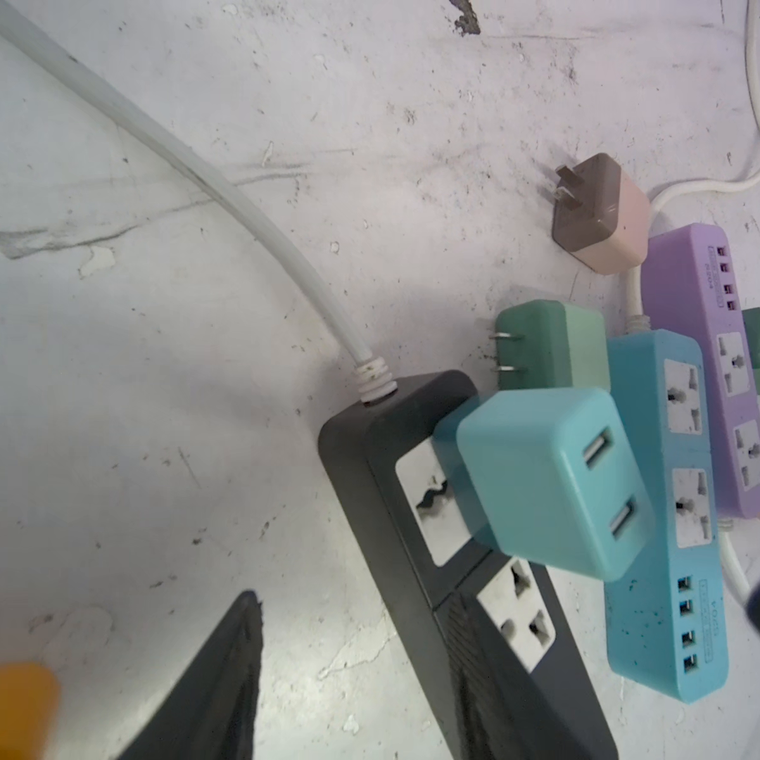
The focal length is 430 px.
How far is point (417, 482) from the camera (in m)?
0.13
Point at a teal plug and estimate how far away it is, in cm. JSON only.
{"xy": [543, 444], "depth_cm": 9.7}
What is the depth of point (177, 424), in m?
0.13
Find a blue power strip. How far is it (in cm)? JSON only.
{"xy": [665, 621], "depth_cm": 19.1}
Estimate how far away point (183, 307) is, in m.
0.13
